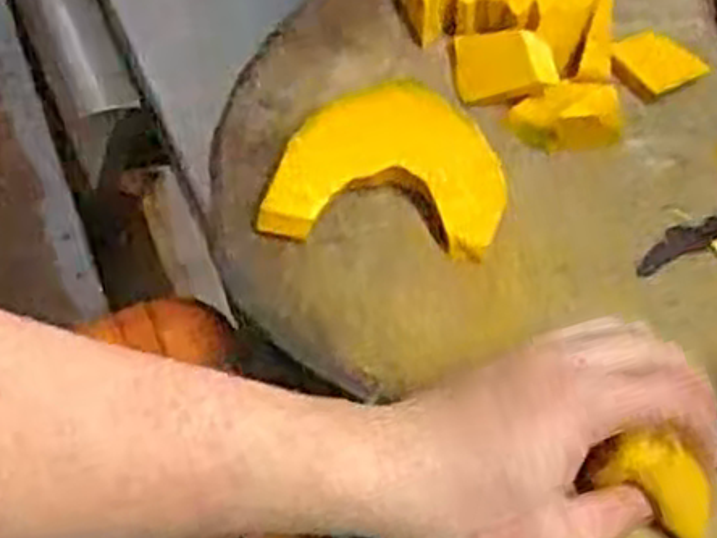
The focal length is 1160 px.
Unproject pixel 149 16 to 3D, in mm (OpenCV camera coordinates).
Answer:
(-187, -226, 1046)

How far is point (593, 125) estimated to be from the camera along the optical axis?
531 mm

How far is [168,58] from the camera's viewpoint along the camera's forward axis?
1040 millimetres

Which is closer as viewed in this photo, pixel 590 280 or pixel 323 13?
pixel 590 280

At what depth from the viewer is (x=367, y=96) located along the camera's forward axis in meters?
0.523

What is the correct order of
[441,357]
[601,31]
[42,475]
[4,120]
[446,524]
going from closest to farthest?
[42,475] < [446,524] < [441,357] < [601,31] < [4,120]

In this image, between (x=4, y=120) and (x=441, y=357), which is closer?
(x=441, y=357)

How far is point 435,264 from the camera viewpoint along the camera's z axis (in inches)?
20.50

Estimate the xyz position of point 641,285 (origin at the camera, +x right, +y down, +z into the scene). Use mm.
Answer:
(126, 7, 510)

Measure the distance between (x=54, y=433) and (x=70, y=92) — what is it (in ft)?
1.856

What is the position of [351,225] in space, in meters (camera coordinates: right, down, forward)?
(-0.003, -0.020, 0.530)

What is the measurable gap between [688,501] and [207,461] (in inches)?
7.39

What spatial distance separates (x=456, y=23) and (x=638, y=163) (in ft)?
0.372

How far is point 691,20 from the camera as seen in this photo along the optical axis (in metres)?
0.587

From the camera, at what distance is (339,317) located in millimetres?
512

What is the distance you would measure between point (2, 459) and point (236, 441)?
74 millimetres

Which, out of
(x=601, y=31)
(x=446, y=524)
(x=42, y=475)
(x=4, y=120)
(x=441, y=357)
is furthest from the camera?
(x=4, y=120)

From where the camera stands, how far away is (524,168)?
1.808ft

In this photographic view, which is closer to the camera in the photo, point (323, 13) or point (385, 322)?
point (385, 322)

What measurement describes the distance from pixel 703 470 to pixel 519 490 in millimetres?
82

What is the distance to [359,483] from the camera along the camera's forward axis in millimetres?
402

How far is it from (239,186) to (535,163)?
0.461 ft

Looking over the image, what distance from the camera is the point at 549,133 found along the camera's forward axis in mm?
543
